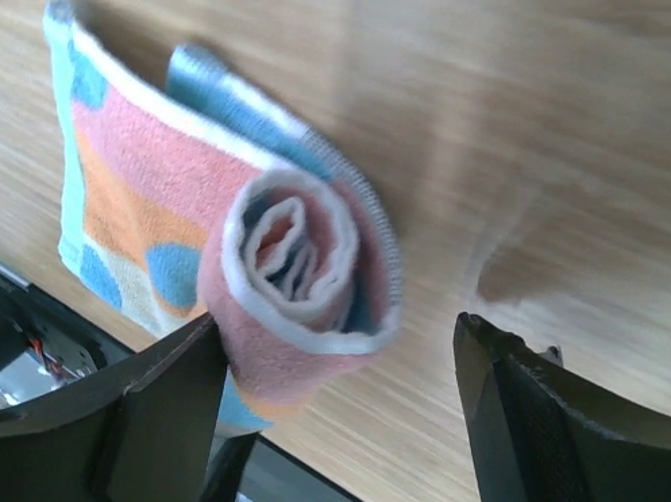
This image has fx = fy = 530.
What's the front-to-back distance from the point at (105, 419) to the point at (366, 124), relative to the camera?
2.3in.
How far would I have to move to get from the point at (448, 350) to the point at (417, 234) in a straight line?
1.8in.
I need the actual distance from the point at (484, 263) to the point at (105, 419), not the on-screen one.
3.9in.
